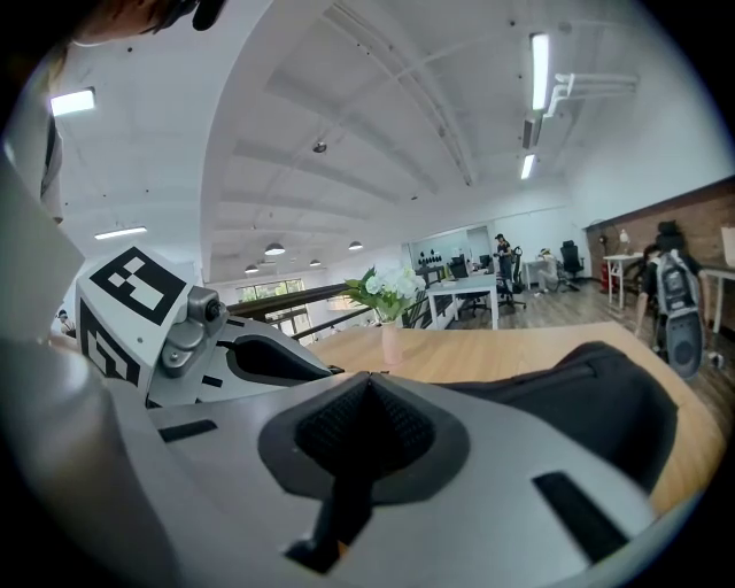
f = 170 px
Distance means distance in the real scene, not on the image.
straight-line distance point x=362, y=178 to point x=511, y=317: 4.54 metres.
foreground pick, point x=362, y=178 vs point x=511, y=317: Point x=511, y=317.
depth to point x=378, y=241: 6.29 metres.
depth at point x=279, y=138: 2.23 metres.
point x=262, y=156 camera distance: 2.48 metres.
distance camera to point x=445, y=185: 4.73 metres.
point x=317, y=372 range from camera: 0.14 metres.
